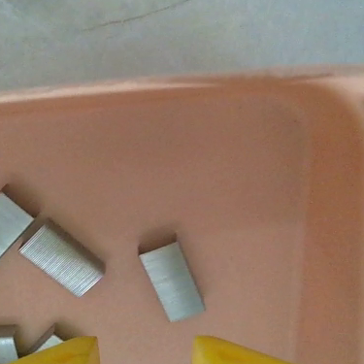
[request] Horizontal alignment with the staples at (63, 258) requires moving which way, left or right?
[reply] Going by the photo, left.
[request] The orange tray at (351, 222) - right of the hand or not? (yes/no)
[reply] yes
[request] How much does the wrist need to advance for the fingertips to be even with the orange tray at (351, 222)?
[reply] 1.4 cm in the pointing direction.
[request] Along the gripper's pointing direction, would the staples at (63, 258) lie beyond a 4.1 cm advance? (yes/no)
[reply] no
